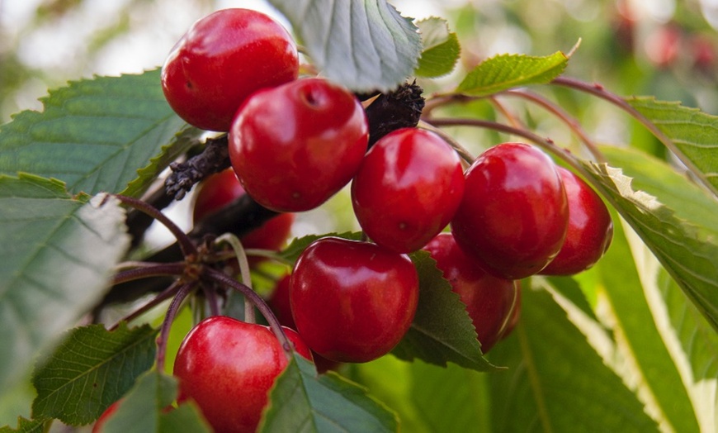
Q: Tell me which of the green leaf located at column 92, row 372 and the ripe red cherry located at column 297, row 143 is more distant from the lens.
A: the green leaf
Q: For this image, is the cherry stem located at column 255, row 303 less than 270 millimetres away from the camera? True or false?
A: true
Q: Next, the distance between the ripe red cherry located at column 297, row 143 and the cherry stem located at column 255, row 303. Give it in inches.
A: approx. 1.4 inches
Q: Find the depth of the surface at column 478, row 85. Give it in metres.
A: approx. 0.212 metres
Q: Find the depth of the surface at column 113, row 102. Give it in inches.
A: approx. 9.1 inches
